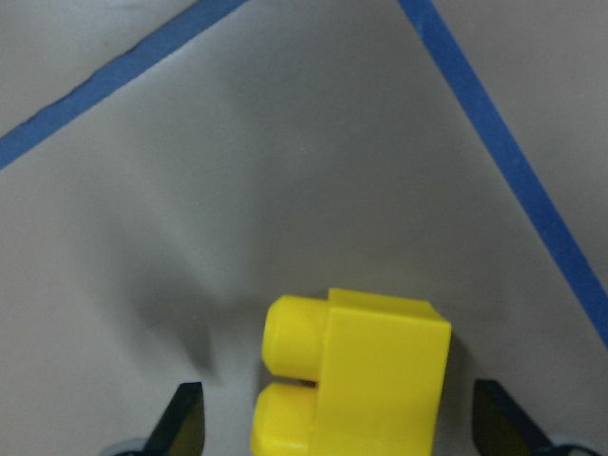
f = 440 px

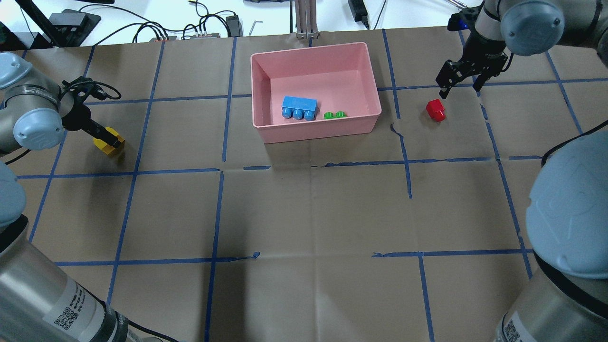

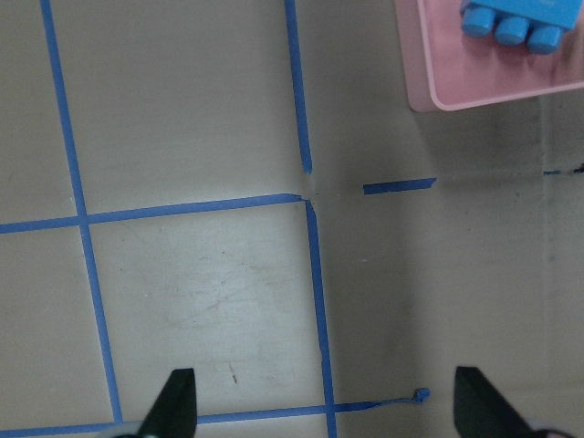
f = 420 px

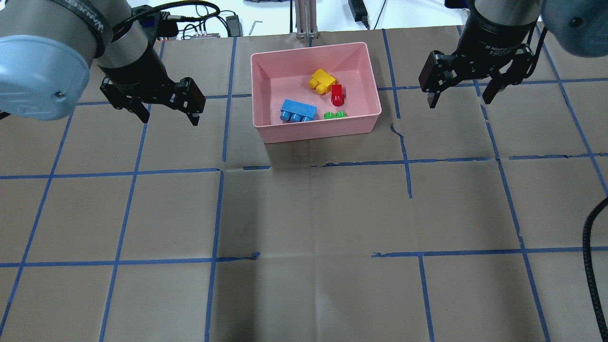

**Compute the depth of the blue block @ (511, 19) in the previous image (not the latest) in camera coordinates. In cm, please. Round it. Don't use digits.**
thirty-three centimetres

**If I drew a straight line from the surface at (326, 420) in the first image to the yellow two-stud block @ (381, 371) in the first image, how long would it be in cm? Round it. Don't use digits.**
two centimetres

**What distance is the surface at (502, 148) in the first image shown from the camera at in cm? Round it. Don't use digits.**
sixteen centimetres

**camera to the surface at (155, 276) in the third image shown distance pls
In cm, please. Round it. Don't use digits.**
forty-five centimetres

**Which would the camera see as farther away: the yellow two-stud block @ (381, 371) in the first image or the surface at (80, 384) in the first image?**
the surface at (80, 384) in the first image

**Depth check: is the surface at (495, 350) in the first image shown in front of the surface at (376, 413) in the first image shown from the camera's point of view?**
no

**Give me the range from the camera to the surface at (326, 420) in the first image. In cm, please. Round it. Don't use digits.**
thirteen centimetres

